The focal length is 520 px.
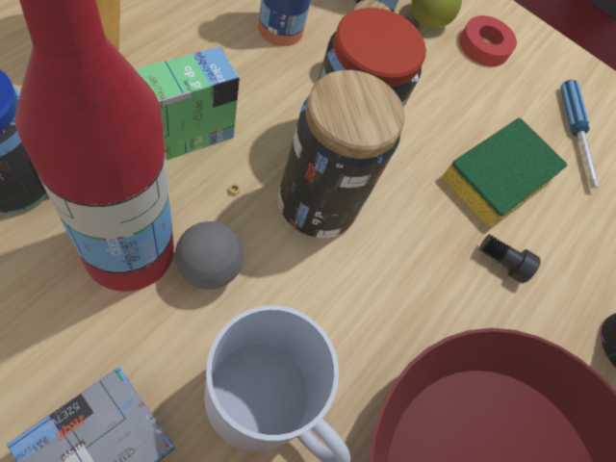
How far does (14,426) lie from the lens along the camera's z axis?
14.94 inches

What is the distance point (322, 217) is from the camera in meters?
0.452

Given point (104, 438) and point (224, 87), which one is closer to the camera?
point (104, 438)

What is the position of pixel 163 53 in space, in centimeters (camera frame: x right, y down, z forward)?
(-15.4, -18.9, 55.7)

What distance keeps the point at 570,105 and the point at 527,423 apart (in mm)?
376

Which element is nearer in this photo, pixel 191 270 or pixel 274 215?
pixel 191 270

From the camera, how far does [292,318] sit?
14.25 inches

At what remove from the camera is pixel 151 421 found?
0.373 metres

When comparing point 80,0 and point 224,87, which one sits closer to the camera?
point 80,0

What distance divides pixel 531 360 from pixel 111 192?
366 millimetres

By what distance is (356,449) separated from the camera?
416 mm

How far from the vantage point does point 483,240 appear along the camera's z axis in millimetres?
515

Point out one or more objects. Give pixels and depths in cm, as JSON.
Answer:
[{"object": "sponge", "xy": [503, 170], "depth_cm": 53.4}, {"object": "mug", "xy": [273, 383], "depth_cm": 42.3}, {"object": "bolt", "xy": [511, 259], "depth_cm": 49.6}, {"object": "screwdriver", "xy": [578, 124], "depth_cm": 60.2}]

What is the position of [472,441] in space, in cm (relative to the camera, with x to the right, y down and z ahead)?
(13.6, 17.4, 43.2)

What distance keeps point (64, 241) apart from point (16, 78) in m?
0.185

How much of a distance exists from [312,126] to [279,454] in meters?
0.251

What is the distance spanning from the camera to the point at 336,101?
0.380 metres

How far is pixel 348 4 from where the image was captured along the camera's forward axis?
0.646m
